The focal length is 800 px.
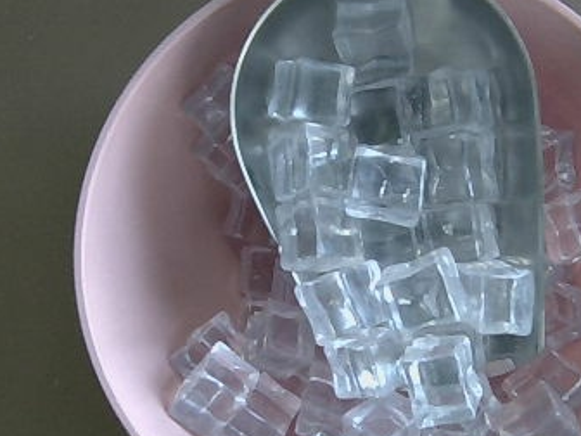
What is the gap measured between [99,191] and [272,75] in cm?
6.8

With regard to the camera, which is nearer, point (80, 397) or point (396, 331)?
point (396, 331)

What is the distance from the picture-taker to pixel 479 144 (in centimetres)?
26.4

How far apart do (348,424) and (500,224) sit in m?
0.086

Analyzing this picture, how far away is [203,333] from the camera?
1.007 feet

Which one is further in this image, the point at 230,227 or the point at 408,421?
the point at 230,227

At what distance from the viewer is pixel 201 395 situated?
281 mm

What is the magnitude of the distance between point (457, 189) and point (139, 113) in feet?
0.358

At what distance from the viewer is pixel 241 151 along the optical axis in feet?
0.880

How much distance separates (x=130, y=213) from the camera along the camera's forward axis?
28.7 centimetres

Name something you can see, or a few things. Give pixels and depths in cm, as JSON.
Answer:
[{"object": "pink ice bowl", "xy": [128, 258], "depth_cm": 28.6}]

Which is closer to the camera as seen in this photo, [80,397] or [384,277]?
[384,277]

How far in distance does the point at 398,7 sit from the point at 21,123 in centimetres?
19.2

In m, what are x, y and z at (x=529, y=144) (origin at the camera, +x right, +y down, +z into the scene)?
(0.078, -0.024, 0.259)

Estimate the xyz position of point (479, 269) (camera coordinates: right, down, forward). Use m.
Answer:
(0.062, 0.017, 0.257)

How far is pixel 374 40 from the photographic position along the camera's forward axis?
0.270 metres

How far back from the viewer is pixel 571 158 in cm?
29.8

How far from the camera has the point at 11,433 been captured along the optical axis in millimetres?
355
